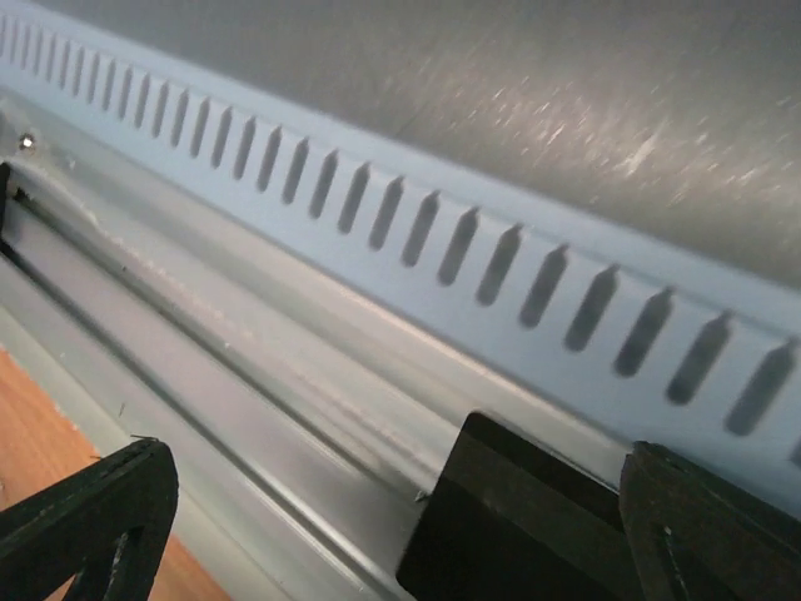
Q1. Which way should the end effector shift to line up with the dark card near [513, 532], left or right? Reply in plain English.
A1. Aligning the TCP with the dark card near [513, 532] requires a shift to the right.

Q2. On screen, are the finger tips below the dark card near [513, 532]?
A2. No.

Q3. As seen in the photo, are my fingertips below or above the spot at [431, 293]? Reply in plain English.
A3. In the photo, the fingertips are below the spot at [431, 293].

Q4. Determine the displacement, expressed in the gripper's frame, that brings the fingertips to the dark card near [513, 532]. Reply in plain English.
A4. Using the gripper's own axes, the move from the fingertips to the dark card near [513, 532] is 27 mm to the right, 27 mm down and 8 mm forward.

